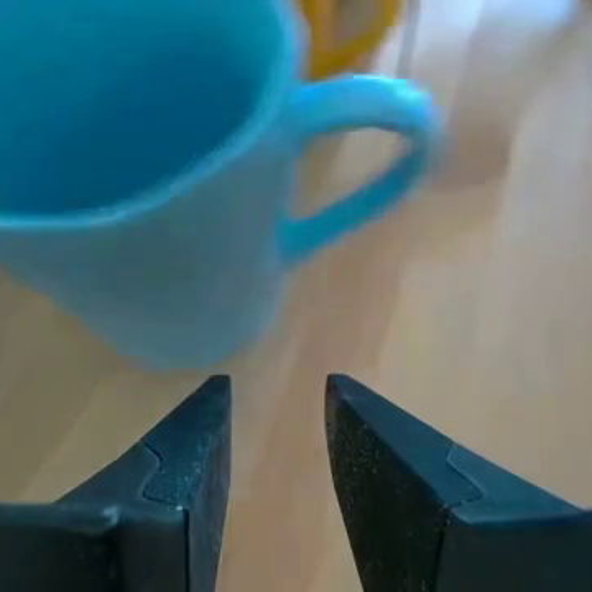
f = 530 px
[request] Which direction, right or left, takes the gripper farther from the handle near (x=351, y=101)?
[reply] Left
[request] Considering only up and down in the image, which one takes the gripper toward the handle?
[reply] Up
